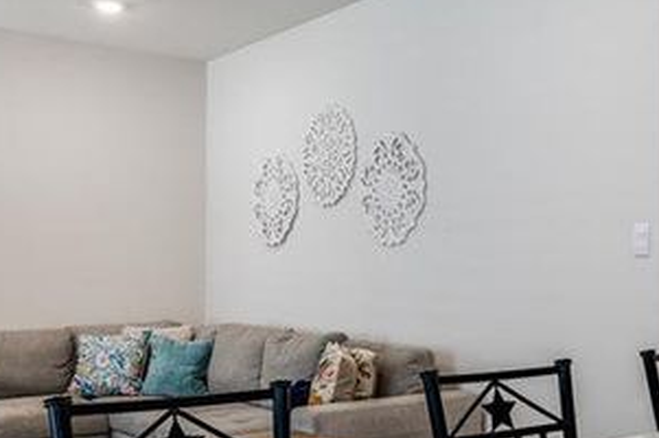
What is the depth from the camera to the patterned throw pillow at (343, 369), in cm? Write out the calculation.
Opposite edges: (311, 379), (377, 379)
Actual size across the line of sight ≈ 30.4 cm
Size in pixels = 377 − 311 = 66 px
Focal length ≈ 930 px
Distance from the camera = focal length × actual size / size in pixels = 930 × 30.4 / 66 = 428.4 cm
